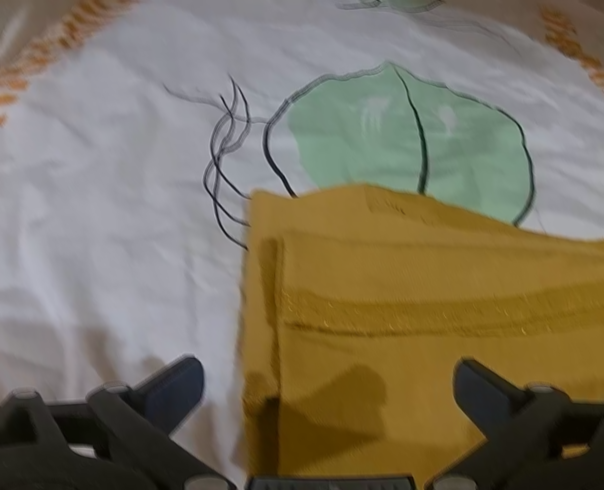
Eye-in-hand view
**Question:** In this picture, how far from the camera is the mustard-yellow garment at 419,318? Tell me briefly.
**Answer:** About 0.200m from the camera.

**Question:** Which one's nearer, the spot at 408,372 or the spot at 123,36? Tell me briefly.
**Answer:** The nearer one is the spot at 408,372.

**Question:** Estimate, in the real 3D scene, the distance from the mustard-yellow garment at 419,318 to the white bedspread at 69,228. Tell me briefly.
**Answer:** 0.202m

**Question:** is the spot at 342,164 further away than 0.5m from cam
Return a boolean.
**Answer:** False

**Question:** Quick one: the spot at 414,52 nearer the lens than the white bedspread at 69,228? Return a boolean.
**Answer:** False

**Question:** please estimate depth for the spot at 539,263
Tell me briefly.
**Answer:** Roughly 0.229m from the viewpoint.

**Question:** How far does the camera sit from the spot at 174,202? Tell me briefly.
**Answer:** Close to 0.248m.

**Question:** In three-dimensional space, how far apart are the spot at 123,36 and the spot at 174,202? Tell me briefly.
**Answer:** Around 0.302m, point to point.

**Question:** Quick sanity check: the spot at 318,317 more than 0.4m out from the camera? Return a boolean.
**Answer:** False

